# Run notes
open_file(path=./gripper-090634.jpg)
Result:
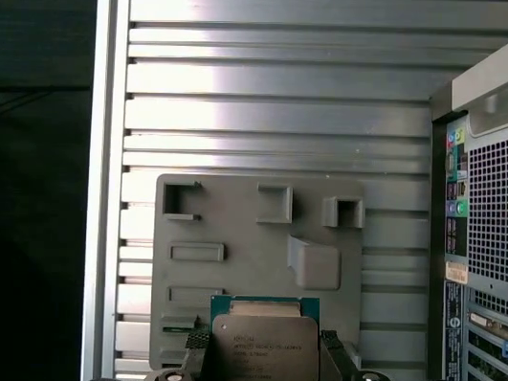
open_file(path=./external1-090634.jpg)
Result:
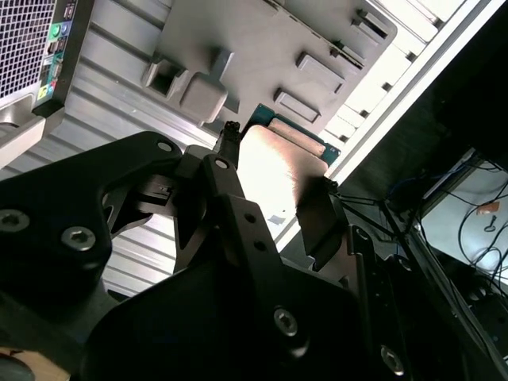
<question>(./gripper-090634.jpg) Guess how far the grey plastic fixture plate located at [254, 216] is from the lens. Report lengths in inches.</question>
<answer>15.7 in.</answer>
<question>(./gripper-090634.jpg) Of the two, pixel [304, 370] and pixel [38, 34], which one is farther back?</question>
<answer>Pixel [38, 34].</answer>
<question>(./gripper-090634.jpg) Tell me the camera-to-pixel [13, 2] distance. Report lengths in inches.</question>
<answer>50.4 in.</answer>
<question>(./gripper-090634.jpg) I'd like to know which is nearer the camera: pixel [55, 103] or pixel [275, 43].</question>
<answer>Pixel [275, 43].</answer>
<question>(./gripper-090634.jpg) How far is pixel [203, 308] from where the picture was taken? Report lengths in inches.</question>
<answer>15.4 in.</answer>
